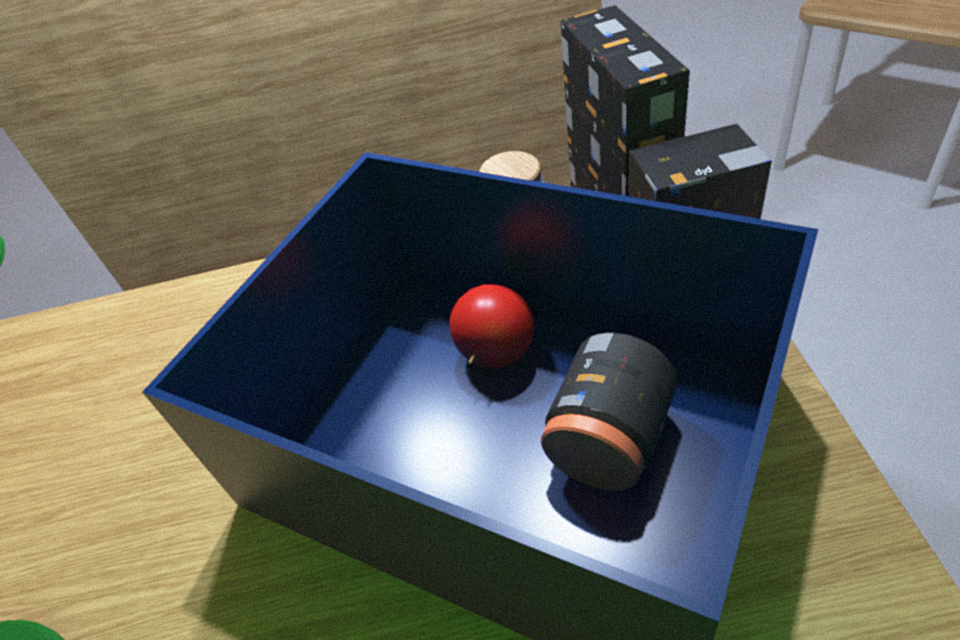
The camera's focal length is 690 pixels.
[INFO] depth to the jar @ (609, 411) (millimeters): 517
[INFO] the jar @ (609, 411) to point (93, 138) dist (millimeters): 926
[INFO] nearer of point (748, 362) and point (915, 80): point (748, 362)
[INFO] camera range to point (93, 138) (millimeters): 1043
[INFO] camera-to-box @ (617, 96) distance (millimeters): 609
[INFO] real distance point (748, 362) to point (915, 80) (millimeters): 2095
